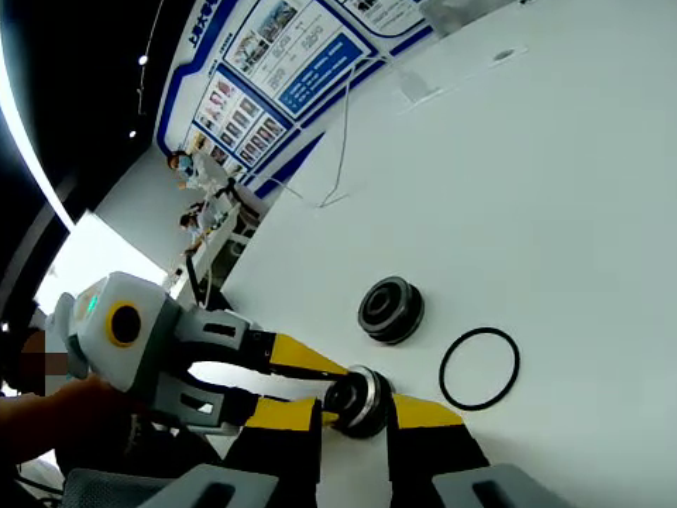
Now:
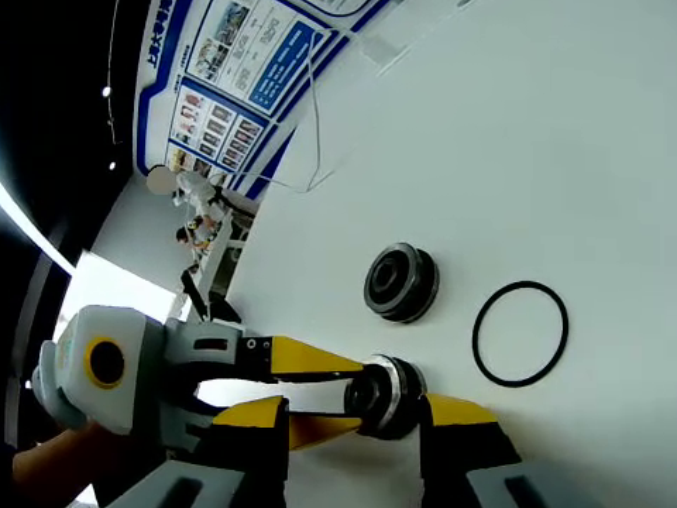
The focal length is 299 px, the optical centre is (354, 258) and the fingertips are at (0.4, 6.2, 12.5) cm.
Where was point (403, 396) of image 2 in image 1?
[375, 405]
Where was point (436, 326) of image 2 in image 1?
[413, 351]
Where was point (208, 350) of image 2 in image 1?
[216, 334]
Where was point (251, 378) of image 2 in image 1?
[249, 366]
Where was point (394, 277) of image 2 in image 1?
[386, 304]
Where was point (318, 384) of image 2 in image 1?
[305, 381]
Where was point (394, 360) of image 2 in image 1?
[374, 373]
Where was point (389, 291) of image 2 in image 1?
[380, 315]
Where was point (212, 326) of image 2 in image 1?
[222, 314]
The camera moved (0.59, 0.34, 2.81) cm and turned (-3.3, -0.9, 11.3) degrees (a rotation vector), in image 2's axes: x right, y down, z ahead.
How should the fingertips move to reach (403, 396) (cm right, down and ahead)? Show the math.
Match in image 1: (375, 405)
Lens distortion: large, but it has little effect on this depth
With the camera's turn undone = (375, 405) rotated by (3.3, 0.9, -11.3) degrees = (405, 377)
Disparity in y = 377 - 396 = -19 px
Pixels from centre = 377 - 258 = 119 px
Depth = (focal length * move down - pixels from centre * move ahead) / disparity = (299 * 0.34 - 119 * 2.81) / (-19) = (101.66 - 334.39) / (-19) = -232.73 / (-19) = 12.2 cm
Right of the camera ~ 2.2 cm
Down from the camera ~ 6.2 cm
From the fingertips = (right, down, depth) - fingertips = (2.2, 6.2, 12.2) - (0.4, 6.2, 12.5) = (1.8, 0.0, -0.3) cm
Between the fingers? yes
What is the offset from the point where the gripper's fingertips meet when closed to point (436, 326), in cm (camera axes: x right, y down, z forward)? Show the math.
Match in image 1: (413, 351)
Lens distortion: small
With the camera's turn undone = (413, 351) rotated by (3.3, 0.9, -11.3) degrees = (432, 319)
Disparity in y = 319 - 326 = -7 px, too small to triangulate
Estimated depth ~ 14.0 cm
Right of the camera ~ 4.0 cm
Down from the camera ~ 3.4 cm
From the fingertips = (right, down, depth) - fingertips = (4.0, 3.4, 14.0) - (0.4, 6.2, 12.5) = (3.6, -2.8, 1.5) cm
Between the fingers? no
